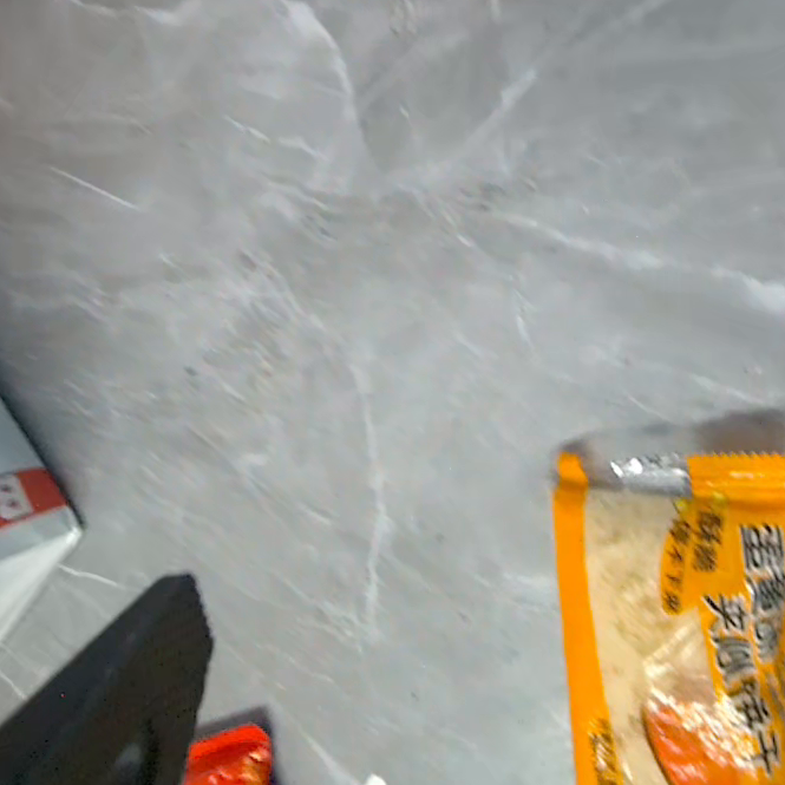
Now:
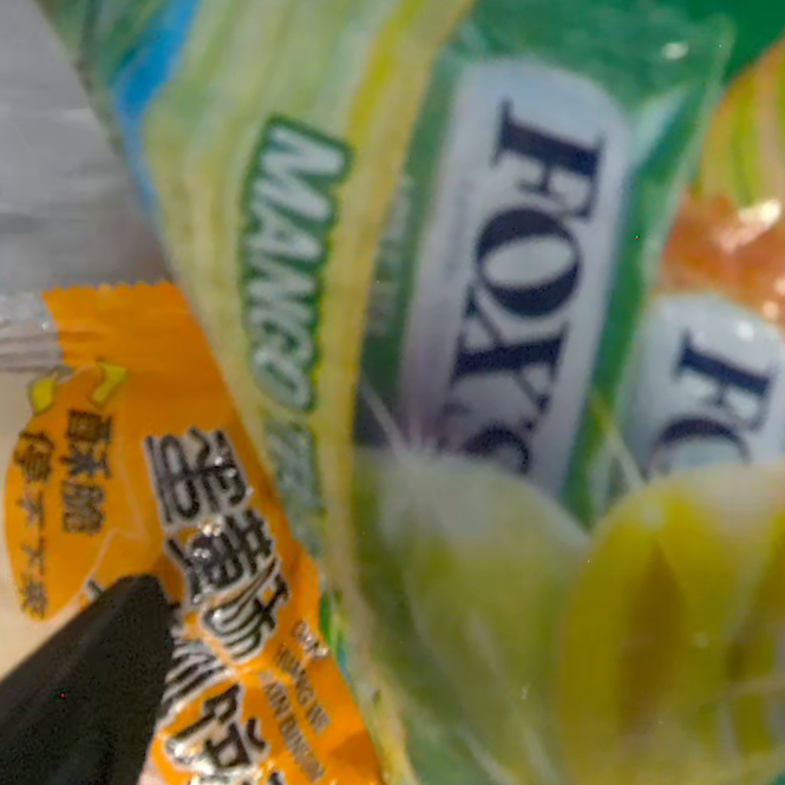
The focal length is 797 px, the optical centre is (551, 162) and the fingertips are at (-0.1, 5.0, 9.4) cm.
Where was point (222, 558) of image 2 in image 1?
[768, 593]
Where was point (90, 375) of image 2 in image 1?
[705, 497]
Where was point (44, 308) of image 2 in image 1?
[682, 465]
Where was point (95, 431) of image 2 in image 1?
[713, 522]
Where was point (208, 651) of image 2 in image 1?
[748, 649]
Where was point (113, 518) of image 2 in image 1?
[719, 565]
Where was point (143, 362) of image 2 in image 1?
[731, 498]
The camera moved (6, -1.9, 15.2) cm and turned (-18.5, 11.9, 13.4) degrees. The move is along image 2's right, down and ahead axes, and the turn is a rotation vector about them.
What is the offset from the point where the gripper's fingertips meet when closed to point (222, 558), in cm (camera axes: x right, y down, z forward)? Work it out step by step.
Same point in image 1: (768, 593)
Lens distortion: small
Corrected for the turn = (768, 593) rotated by (18.5, -11.9, -13.4) degrees = (638, 259)
Parallax in x = 638 - 222 = 416 px
Pixels from centre = 638 - 551 = 87 px
Depth = (focal length · move right - pixels from centre · move ahead) / parallax = (797 · 6 - 87 · 15.2) / 416 = (4782 - 1322.4) / 416 = 3459.6 / 416 = 8.3 cm
Right of the camera ≈ -3.4 cm
Down from the camera ≈ 3.9 cm
Offset = (right, down, depth) - fingertips = (-3.4, 3.9, 8.3) - (-0.1, 5.0, 9.4) = (-3.3, -1.1, -1.1) cm
Would closing now pinch that exact spot? maybe
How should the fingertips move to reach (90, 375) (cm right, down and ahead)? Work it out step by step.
Same point in image 1: (705, 497)
Lens distortion: small
Corrected for the turn = (705, 497) rotated by (18.5, -11.9, -13.4) degrees = (571, 198)
Parallax in x = 571 - 90 = 481 px
Pixels from centre = 571 - 551 = 20 px
Depth = (focal length · move right - pixels from centre · move ahead) / parallax = (797 · 6 - 20 · 15.2) / 481 = (4782 - 304) / 481 = 4478 / 481 = 9.3 cm
Right of the camera ≈ -5.4 cm
Down from the camera ≈ 2.3 cm
Offset = (right, down, depth) - fingertips = (-5.4, 2.3, 9.3) - (-0.1, 5.0, 9.4) = (-5.3, -2.7, -0.1) cm
Would closing now pinch that exact spot? no
